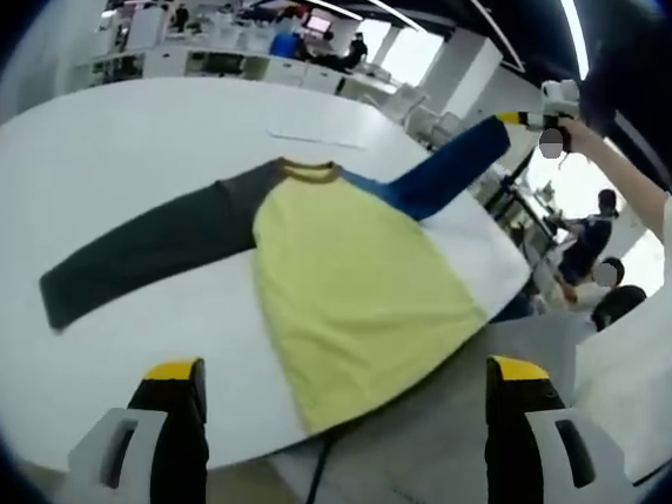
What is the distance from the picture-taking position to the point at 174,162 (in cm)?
35.9

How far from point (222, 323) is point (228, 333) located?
0.040 ft

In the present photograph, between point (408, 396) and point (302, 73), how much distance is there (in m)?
2.608

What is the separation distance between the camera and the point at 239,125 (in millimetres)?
533

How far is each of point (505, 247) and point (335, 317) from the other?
686 millimetres

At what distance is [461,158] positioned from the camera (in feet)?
1.479

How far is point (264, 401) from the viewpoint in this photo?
198 millimetres

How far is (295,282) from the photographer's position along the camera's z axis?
0.299 meters

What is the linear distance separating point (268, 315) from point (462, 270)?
1.305ft

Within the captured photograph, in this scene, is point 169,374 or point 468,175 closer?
point 169,374

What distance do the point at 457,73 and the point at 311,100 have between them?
3.844 m

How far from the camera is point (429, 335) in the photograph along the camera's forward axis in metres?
0.323

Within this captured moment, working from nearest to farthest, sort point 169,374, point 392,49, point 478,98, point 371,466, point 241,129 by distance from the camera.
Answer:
point 169,374 < point 371,466 < point 241,129 < point 478,98 < point 392,49

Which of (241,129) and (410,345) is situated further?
(241,129)

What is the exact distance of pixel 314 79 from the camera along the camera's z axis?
2.074 metres

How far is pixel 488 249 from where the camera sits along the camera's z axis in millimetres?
600

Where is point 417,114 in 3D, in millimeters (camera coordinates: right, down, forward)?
(1133, -1950, 3009)

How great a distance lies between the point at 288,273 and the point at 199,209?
16.2cm

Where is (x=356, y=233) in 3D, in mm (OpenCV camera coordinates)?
(34, -31, 409)

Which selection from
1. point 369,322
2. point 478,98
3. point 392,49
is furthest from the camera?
point 392,49

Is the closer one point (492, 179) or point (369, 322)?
point (369, 322)

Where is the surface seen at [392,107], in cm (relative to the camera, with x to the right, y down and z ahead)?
(59.6, -155.5, 230.8)

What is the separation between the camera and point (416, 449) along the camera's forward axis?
207 millimetres
